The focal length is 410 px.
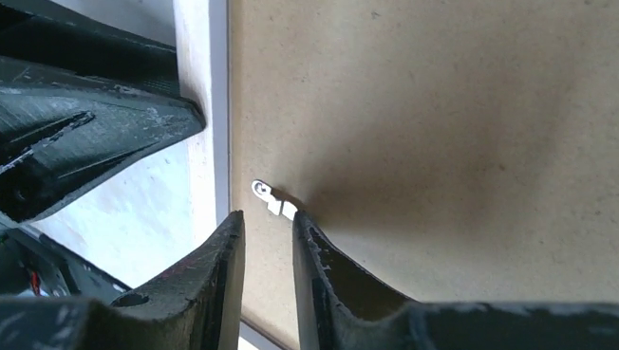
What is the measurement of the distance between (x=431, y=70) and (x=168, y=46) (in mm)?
96

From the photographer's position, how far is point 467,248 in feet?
0.40

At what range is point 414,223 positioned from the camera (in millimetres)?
129

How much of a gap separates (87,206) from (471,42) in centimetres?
27.9

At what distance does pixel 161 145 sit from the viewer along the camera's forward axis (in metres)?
0.14

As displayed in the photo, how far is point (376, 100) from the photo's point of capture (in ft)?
0.38

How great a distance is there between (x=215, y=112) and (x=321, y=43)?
0.164 feet

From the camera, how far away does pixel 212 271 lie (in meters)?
0.09

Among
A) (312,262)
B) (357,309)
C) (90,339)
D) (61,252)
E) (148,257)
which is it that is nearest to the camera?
(90,339)

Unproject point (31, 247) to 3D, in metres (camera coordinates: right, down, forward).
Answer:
(-0.275, 0.071, 0.386)

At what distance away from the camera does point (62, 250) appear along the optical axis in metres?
0.36

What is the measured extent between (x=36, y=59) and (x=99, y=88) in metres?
0.04

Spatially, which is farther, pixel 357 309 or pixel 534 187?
pixel 534 187

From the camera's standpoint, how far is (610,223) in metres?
0.10

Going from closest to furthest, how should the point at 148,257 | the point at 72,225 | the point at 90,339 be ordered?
the point at 90,339 → the point at 148,257 → the point at 72,225

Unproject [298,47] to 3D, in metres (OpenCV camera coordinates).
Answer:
(-0.003, -0.038, 0.121)

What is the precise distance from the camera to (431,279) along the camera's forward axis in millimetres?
136

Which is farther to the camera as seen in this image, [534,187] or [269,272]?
[269,272]

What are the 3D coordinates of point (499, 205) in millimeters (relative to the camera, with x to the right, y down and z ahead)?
(50, 8, 111)

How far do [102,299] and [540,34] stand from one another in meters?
0.38

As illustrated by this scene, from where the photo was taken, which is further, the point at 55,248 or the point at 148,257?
the point at 55,248

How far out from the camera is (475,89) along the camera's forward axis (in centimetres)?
10.0

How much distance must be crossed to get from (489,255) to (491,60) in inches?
2.20
